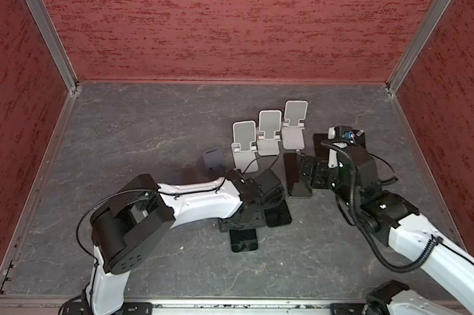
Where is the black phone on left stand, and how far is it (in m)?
(290, 177), 0.980 m
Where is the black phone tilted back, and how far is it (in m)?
(274, 219), 0.891 m
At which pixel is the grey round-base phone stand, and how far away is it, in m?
(213, 160), 0.955 m
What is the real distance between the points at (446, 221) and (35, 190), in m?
1.210
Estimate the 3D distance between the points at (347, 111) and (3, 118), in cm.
104.5
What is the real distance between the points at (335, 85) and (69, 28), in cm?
93.9
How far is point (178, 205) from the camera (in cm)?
52.0
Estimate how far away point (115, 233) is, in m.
0.497
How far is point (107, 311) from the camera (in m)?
0.625
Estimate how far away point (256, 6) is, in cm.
101.2
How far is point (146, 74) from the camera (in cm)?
123.8
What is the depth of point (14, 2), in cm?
93.1
